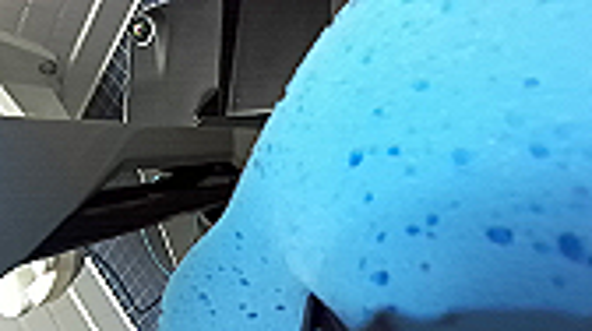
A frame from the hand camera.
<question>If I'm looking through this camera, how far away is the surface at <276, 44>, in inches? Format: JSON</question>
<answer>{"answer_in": 20.0}</answer>
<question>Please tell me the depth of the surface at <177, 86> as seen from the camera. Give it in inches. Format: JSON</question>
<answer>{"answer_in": 21.6}</answer>
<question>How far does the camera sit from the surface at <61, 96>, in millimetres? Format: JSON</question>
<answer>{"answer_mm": 1014}</answer>
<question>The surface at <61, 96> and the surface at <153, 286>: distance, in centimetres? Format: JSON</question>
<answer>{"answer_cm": 70.8}</answer>
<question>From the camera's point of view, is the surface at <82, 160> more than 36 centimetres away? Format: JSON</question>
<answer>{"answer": false}</answer>
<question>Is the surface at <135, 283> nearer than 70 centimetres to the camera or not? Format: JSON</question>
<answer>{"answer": false}</answer>
